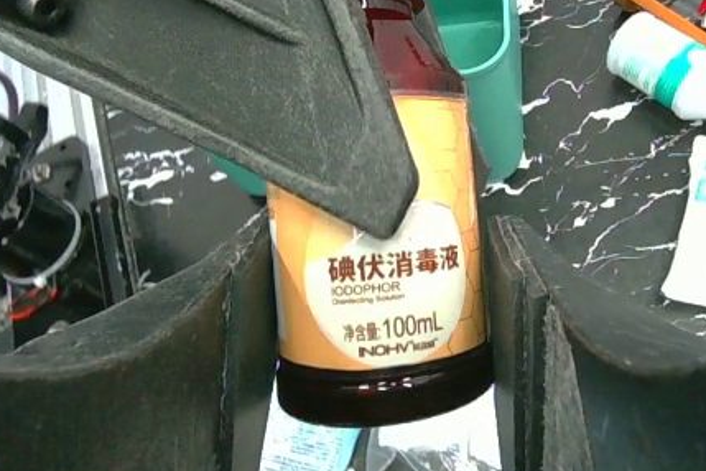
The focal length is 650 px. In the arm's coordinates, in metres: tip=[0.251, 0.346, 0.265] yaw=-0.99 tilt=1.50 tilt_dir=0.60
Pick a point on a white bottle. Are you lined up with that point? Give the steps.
White bottle: at (664, 63)
Where the gripper would land if lowered vertically: (390, 225)
Error right in the image ≈ 0.118 m
Error up in the image ≈ 0.200 m
Image right, in the arm's axes = (cos(yaw), sin(yaw)) = (cos(-0.99), sin(-0.99)) = (0.549, -0.836)
Image up, in the arm's axes = (-sin(yaw), cos(yaw)) = (0.836, 0.549)
Move = error right × image right + error up × image up = 0.118 × (0.549, -0.836) + 0.200 × (0.836, 0.549) = (0.232, 0.011) m
Target = tip + move = (0.251, 0.346) + (0.232, 0.011) = (0.483, 0.357) m
Distance to move = √(0.232² + 0.011²) = 0.232 m
Lined up (within 0.02 m)? 0.232 ≥ 0.02, so no
